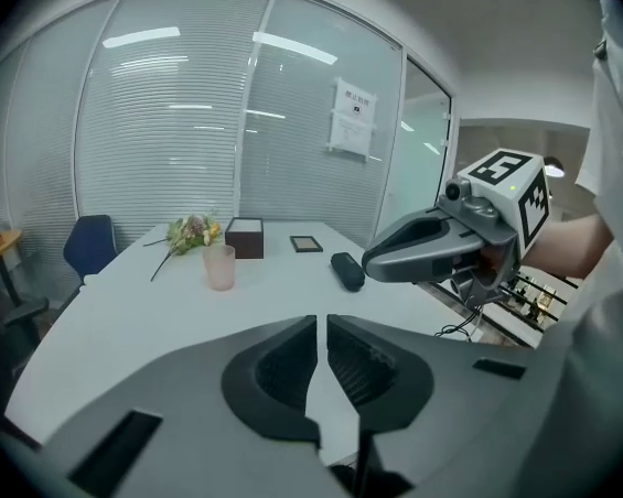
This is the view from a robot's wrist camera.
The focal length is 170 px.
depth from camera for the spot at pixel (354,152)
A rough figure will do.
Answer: 99 cm
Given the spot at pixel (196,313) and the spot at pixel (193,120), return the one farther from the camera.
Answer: the spot at pixel (193,120)
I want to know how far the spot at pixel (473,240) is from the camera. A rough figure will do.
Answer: 10 cm
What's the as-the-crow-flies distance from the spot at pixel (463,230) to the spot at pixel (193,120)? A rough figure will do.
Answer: 110 cm
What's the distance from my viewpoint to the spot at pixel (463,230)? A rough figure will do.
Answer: 11 cm
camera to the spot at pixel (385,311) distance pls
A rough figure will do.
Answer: 37 cm
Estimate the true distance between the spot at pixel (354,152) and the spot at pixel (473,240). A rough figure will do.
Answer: 112 cm
